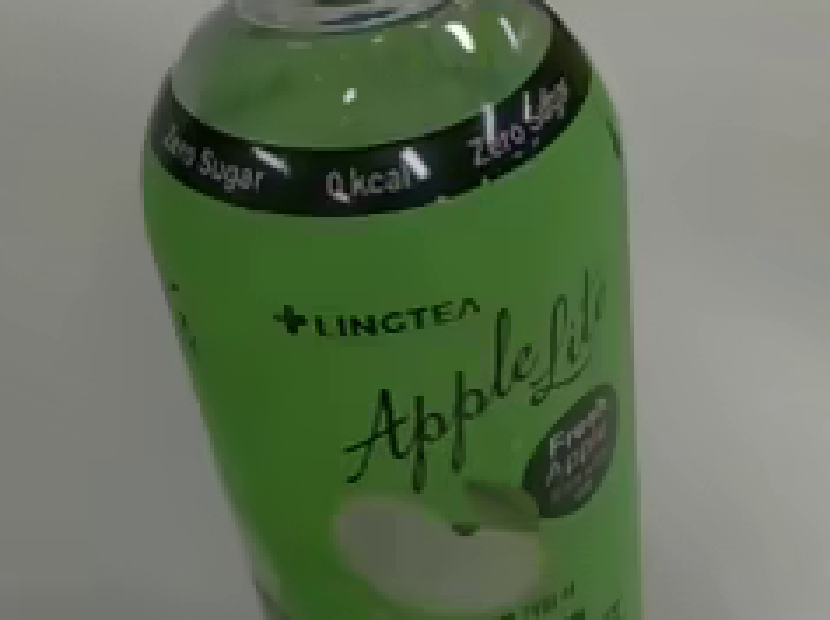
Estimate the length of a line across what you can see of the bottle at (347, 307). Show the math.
True size ~ 5.8 cm
Endpoints: (174, 317), (629, 291)
Size in the image = sqrt((629 - 174)**2 + (317 - 291)**2) = 456 px
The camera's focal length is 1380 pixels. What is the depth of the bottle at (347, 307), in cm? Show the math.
Distance = focal length * true size / size in the image = 1380 * 5.8 / 456 = 17.6 cm
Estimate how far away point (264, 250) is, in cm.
15.6
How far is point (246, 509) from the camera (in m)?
0.19
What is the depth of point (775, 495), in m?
0.32
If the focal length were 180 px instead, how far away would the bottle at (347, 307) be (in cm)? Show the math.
Distance = focal length * true size / size in the image = 180 * 5.8 / 456 = 2.3 cm
